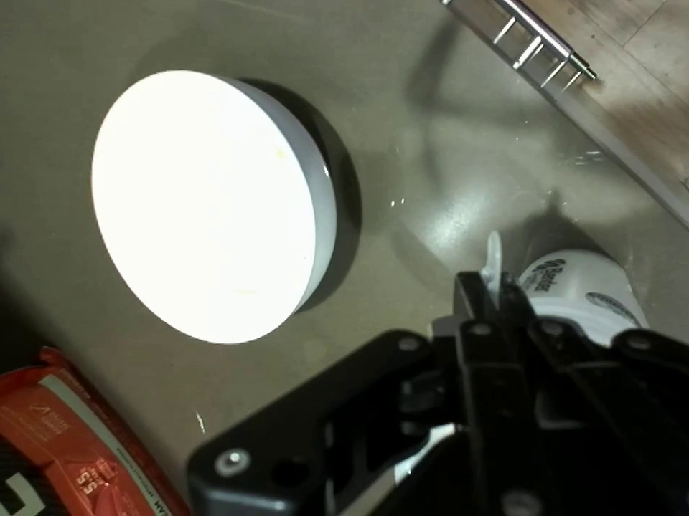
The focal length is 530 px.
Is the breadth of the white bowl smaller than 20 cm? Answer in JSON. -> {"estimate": true}
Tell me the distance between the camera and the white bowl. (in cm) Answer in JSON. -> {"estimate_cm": 31.6}
